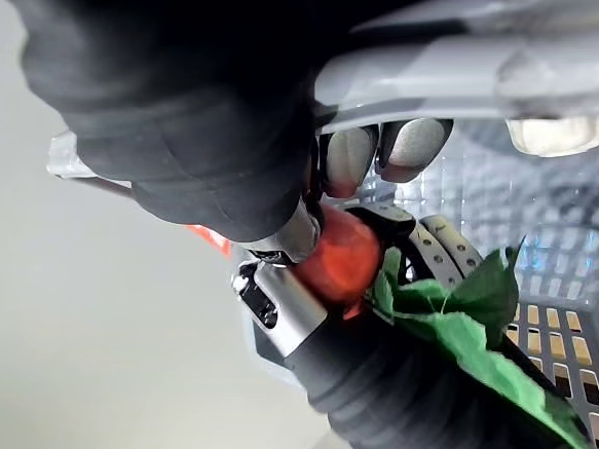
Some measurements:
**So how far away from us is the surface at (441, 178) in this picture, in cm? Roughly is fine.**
The surface at (441, 178) sits about 32 centimeters away.

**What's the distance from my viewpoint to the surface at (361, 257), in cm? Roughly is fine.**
Close to 14 centimeters.

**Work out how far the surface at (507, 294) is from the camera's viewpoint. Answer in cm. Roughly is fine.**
Close to 14 centimeters.

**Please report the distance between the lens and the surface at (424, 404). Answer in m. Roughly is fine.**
The surface at (424, 404) sits about 0.12 meters away.

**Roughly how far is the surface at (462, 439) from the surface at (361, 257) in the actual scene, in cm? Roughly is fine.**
About 8 centimeters apart.

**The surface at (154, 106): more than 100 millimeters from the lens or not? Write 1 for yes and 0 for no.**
0

